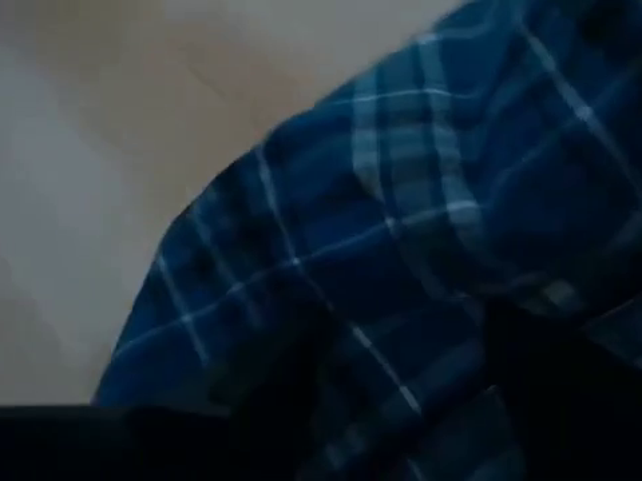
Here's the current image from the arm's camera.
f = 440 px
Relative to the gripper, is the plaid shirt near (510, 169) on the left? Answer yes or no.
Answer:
no
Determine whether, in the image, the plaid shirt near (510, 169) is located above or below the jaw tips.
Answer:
above
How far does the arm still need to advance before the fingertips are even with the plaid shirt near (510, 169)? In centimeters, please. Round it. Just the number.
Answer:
2
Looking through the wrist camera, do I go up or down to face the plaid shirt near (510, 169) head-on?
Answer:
up
